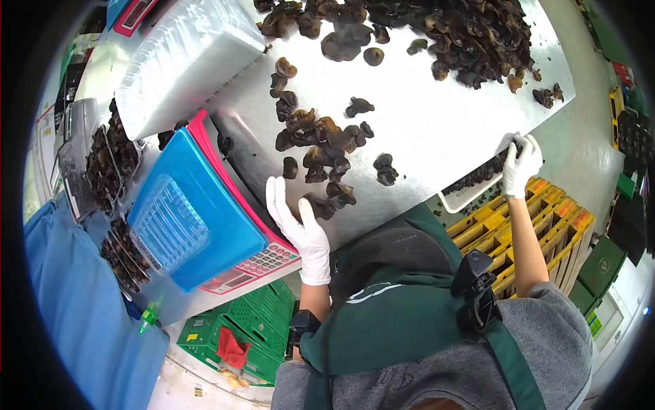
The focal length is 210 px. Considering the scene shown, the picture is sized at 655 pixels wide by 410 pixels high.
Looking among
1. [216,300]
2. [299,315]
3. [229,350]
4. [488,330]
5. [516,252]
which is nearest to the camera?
[488,330]

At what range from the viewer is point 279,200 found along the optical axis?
0.305m

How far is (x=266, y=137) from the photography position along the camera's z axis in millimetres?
324

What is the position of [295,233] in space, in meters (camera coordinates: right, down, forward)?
(-0.073, 0.039, 0.317)

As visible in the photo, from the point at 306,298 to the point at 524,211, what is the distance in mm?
460

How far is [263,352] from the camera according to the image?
39.69 inches

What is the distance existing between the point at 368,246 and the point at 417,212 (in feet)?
0.683

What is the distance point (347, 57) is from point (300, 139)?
0.156 m

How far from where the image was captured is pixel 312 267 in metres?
0.334

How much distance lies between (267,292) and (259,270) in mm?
1076

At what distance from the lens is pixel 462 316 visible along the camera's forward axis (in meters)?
0.170

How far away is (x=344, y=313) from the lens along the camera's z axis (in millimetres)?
245

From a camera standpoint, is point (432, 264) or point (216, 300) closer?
point (432, 264)

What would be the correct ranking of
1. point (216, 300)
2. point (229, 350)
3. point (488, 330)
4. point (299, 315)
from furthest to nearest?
1. point (229, 350)
2. point (216, 300)
3. point (299, 315)
4. point (488, 330)

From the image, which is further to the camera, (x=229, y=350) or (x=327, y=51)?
(x=229, y=350)

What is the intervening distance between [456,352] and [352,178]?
30.8 cm

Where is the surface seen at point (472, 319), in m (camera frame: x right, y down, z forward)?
(0.129, 0.110, 0.156)

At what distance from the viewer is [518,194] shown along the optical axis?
31.8 cm

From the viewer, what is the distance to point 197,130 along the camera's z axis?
0.799 feet

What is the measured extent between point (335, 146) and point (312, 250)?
0.166 meters

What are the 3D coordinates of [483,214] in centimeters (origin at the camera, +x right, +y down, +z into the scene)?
(99.5, 4.0, 124.5)

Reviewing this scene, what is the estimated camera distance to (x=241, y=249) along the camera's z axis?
30.0 cm
